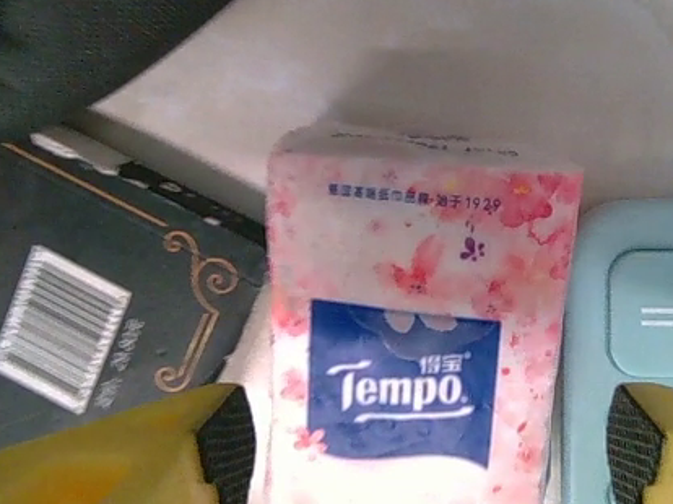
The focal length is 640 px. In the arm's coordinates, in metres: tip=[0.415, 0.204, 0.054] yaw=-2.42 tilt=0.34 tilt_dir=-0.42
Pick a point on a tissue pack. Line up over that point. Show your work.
Tissue pack: at (420, 364)
Going straight down, the gripper lands at: (444, 371)
Gap right in the image ≈ -0.004 m
Gap up in the image ≈ 0.001 m
Image right, in the arm's axes = (cos(yaw), sin(yaw)) = (cos(-2.42), sin(-2.42)) = (-0.751, -0.661)
Image up, in the arm's axes = (-sin(yaw), cos(yaw)) = (0.661, -0.751)
Move = gap right · image right + gap up · image up = -0.004 · (-0.751, -0.661) + 0.001 · (0.661, -0.751) = (0.004, 0.002) m
New position = tip + move = (0.415, 0.204) + (0.004, 0.002) = (0.419, 0.206) m
Length of the move = √(0.004² + 0.002²) = 0.004 m
Lined up to begin with (within 0.02 m)? 0.004 < 0.02, so yes
